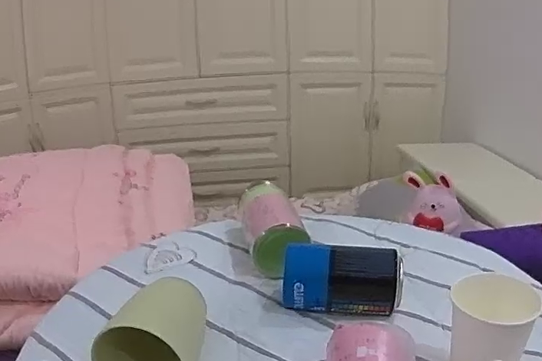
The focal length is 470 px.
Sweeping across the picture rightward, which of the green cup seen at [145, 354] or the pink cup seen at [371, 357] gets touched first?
the green cup
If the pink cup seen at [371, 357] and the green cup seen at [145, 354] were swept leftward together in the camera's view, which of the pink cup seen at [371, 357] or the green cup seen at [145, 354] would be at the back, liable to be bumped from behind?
the pink cup
